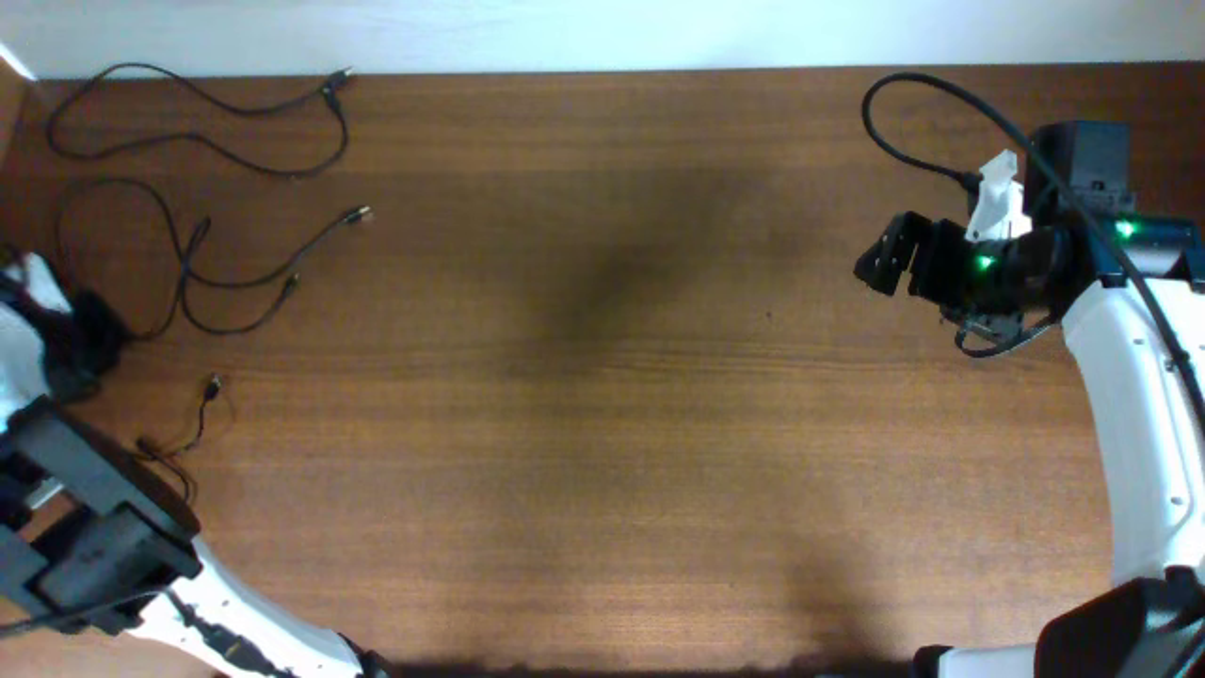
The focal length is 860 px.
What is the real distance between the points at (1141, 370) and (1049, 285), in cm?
10.1
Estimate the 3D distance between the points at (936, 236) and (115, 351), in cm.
73.6
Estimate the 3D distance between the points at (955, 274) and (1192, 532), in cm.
29.4
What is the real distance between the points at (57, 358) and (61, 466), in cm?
30.0
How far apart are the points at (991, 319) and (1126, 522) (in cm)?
26.4
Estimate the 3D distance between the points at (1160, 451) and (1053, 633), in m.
0.118
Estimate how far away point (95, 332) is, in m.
0.805
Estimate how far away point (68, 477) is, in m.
0.494
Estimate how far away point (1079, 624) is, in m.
0.453
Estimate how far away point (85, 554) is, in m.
0.505
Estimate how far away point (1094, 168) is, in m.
0.571
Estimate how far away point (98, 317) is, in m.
0.807
